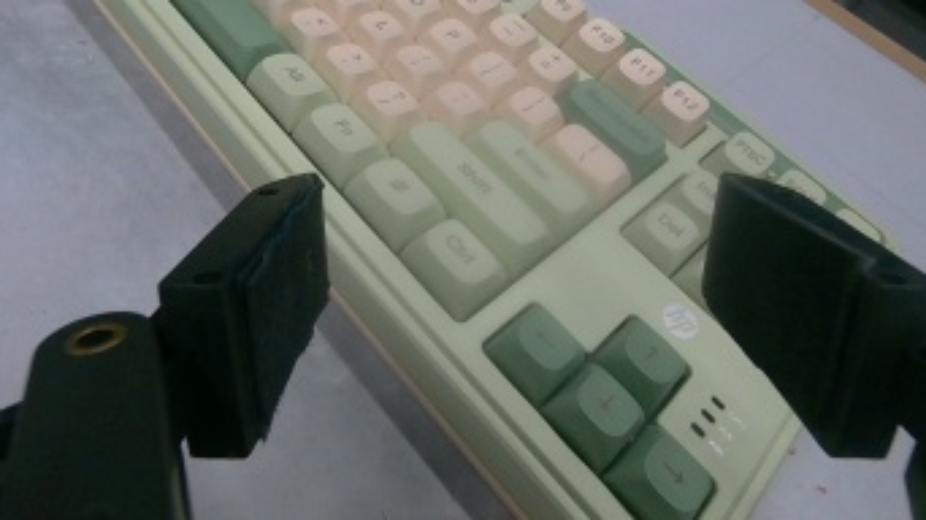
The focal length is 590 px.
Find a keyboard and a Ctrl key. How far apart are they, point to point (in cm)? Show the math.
Keyboard: pixel (369, 52), depth ≈ 18.6 cm
Ctrl key: pixel (448, 258), depth ≈ 14.3 cm
Gap in the image plane ≈ 6.6 cm
Depth gap = 18.6 - 14.3 = 4.3 cm
Straight-line distance = √(gap in the image plane² + depth gap²) = √(6.6² + 4.3²) = 7.9 cm
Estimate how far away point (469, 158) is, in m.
0.163
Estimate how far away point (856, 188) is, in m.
0.268
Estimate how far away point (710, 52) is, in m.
0.309
